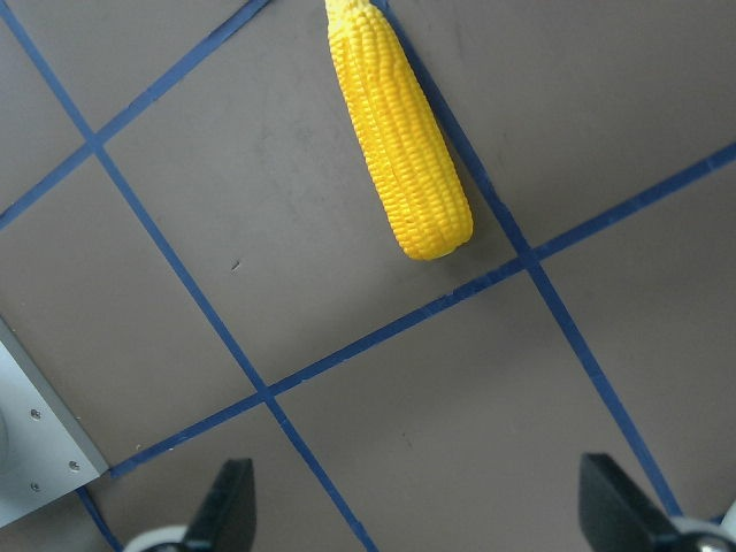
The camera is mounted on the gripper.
Estimate the camera's range to the spot at pixel (719, 469).
A. 0.375 metres
B. 0.079 metres
C. 0.172 metres

A

Guess how far the spot at pixel (240, 354) is from the lens.
A. 0.437 metres
B. 0.200 metres

A

How far does the spot at pixel (173, 87) lie from the point of view of this shot?
A. 0.655 metres
B. 1.884 metres
C. 1.111 metres
D. 0.386 metres

D

what is distance of the spot at pixel (87, 196) to the camera
A. 0.783 metres
B. 0.427 metres

B

Could you tell me how far apart the spot at pixel (355, 452) and the spot at pixel (362, 130) really are?
A. 0.144 metres
B. 0.469 metres
C. 0.260 metres
D. 0.080 metres

C

quick check: the spot at pixel (355, 452) or the spot at pixel (362, 130) closer to cam?
A. the spot at pixel (362, 130)
B. the spot at pixel (355, 452)

A

How far does the camera sit from the spot at pixel (67, 87)?
A. 0.809 metres
B. 0.405 metres
C. 0.102 metres
D. 0.203 metres

B

